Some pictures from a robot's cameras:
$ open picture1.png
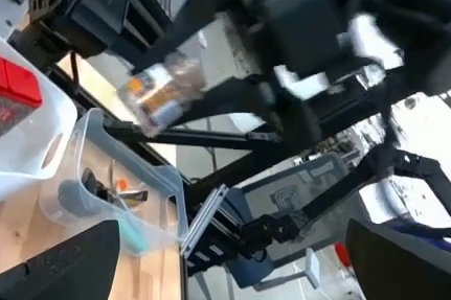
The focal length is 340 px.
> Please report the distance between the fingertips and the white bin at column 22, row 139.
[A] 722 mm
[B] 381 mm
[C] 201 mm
[B]
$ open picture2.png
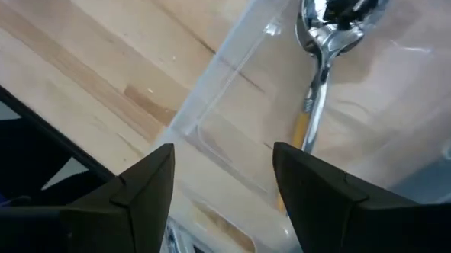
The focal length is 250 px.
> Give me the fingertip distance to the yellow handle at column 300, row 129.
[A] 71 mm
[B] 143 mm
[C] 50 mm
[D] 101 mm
[D]
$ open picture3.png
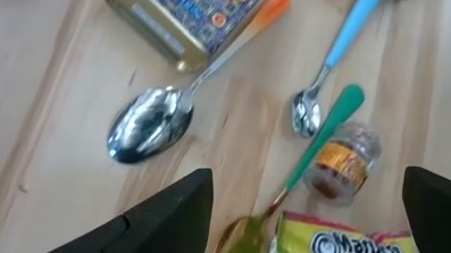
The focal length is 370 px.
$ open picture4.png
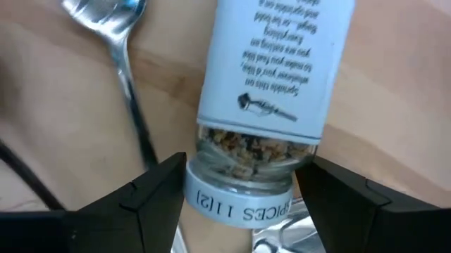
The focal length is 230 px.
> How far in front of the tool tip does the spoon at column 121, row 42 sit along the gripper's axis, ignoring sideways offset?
11 mm
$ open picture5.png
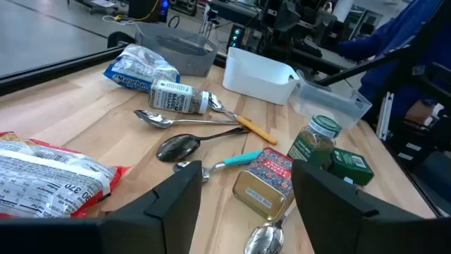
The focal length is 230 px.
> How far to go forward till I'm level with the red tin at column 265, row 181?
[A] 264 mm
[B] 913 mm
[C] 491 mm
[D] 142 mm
[D]
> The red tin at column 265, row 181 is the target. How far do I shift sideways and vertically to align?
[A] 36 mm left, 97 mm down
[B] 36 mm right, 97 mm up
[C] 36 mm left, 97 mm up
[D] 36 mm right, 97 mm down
[D]
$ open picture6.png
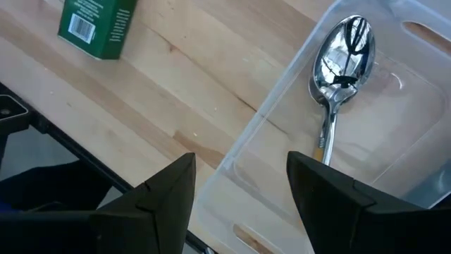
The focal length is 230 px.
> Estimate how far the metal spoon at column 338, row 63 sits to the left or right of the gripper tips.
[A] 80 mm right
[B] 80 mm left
[A]
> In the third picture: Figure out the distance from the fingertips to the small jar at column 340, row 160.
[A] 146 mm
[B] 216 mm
[A]
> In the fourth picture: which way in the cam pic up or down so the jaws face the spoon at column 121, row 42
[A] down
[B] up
[B]
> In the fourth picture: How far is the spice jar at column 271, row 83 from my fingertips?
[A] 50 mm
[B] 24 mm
[A]
